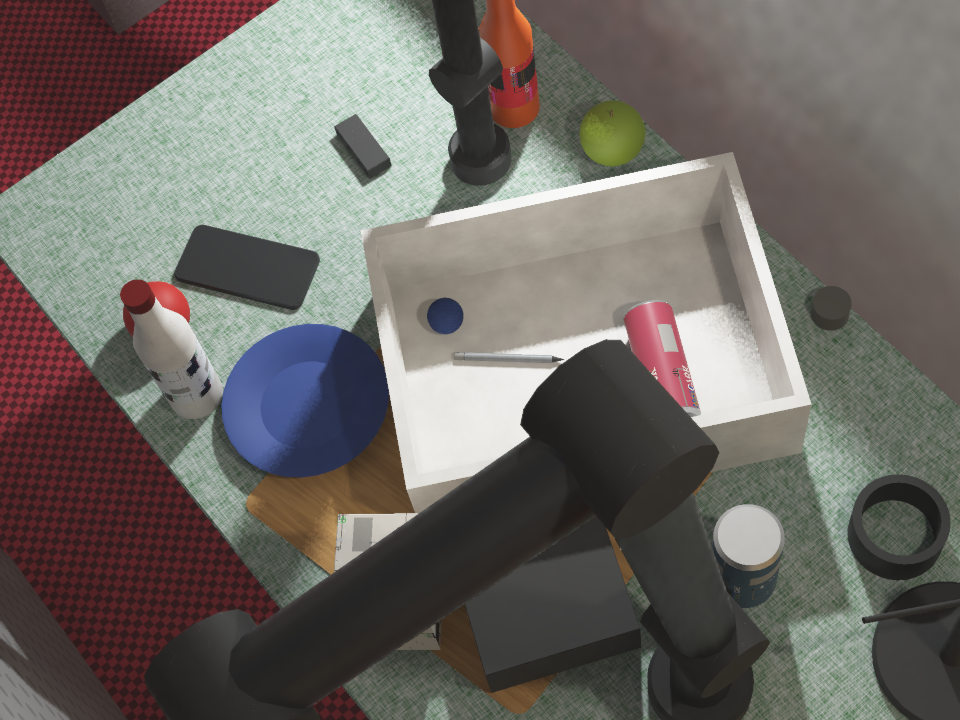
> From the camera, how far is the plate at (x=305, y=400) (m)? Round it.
The depth is 1.7m.
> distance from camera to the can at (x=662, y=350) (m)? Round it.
Roughly 1.7m.
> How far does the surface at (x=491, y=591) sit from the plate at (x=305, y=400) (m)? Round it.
They're about 0.3m apart.
